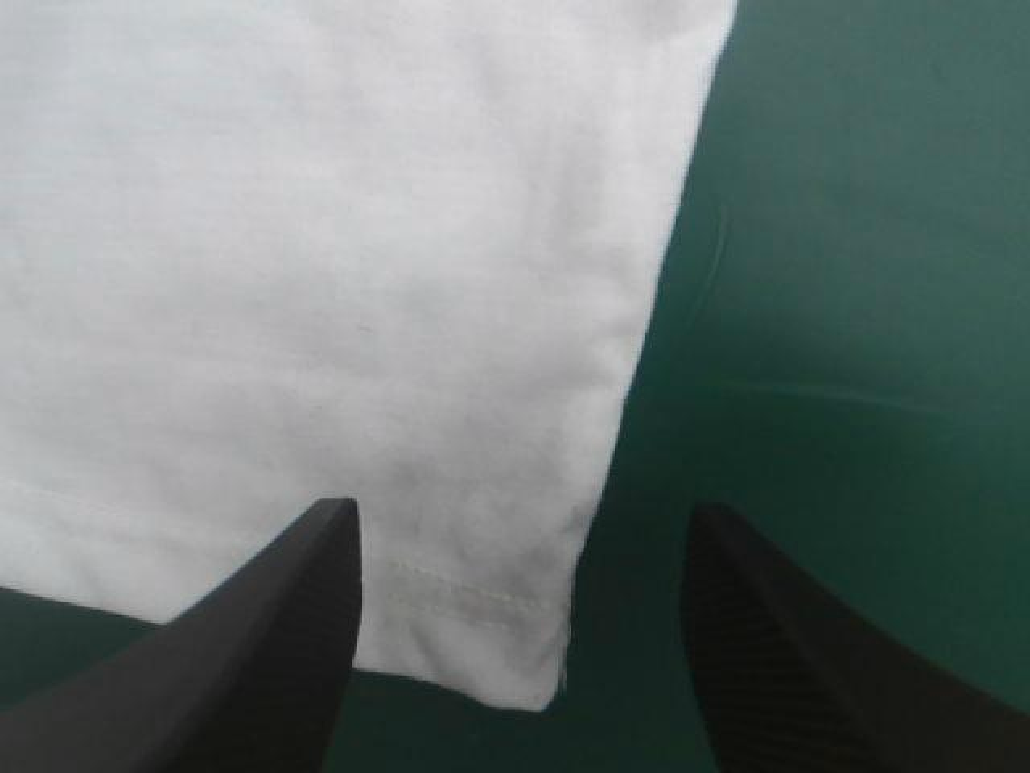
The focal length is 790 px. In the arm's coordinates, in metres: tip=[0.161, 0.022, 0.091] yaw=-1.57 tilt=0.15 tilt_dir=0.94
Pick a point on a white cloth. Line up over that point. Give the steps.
White cloth: pixel (330, 248)
Spot straight below the gripper: (529, 525)
Gap right in the picture ≈ -0.036 m
Gap up in the picture ≈ 0.044 m
Picture right, in the arm's axes = (cos(yaw), sin(yaw)) = (cos(-1.57), sin(-1.57)) = (0.001, -1.000)
Picture up, in the arm's axes = (-sin(yaw), cos(yaw)) = (1.000, 0.001)
Move = gap right × picture right + gap up × picture up = -0.036 × (0.001, -1.000) + 0.044 × (1.000, 0.001) = (0.044, 0.036) m
New position = tip + move = (0.161, 0.022) + (0.044, 0.036) = (0.205, 0.058) m
Distance to move = √(0.044² + 0.036²) = 0.057 m
Lined up to begin with (within 0.02 m)? 0.057 ≥ 0.02, so no
